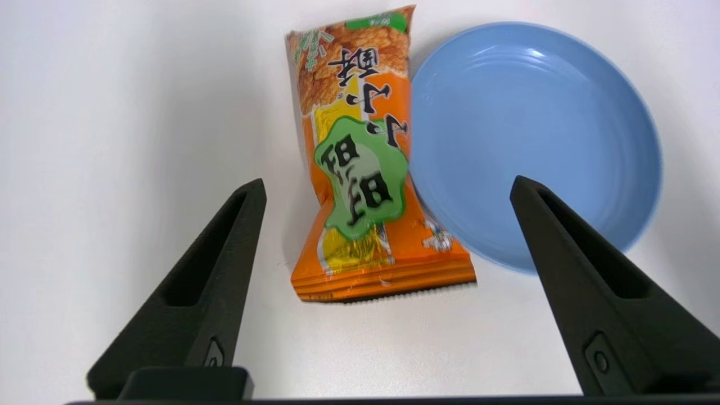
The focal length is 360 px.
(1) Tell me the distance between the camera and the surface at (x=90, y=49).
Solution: about 28cm
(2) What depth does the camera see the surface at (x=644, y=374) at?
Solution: about 7cm
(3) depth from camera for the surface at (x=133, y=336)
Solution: about 7cm
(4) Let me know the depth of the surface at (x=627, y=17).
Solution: about 35cm
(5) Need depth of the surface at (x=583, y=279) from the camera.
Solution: about 8cm
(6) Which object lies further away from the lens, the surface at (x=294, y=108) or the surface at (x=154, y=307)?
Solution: the surface at (x=294, y=108)
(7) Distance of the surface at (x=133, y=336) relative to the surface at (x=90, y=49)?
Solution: about 31cm
